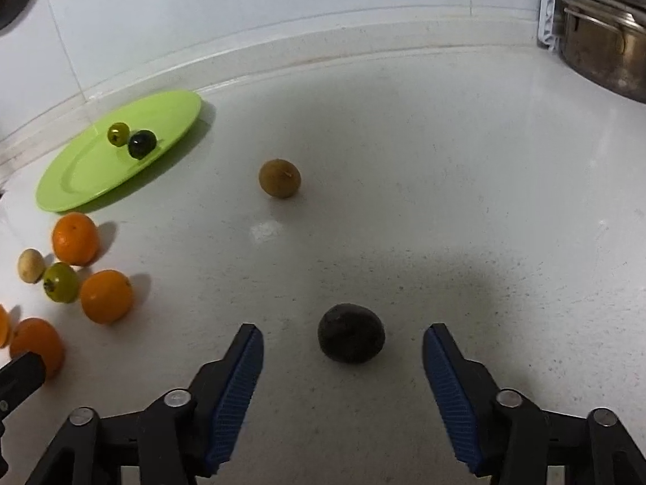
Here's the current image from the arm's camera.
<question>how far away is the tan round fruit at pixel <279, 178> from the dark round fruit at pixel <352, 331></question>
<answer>Best guess: 4.7 inches.</answer>
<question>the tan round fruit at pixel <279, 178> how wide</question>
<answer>Close to 1.1 inches.</answer>
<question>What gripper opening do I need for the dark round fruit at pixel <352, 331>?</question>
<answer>Best guess: 1.1 inches.</answer>
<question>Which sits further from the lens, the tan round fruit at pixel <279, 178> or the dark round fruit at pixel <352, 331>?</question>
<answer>The tan round fruit, by depth.</answer>
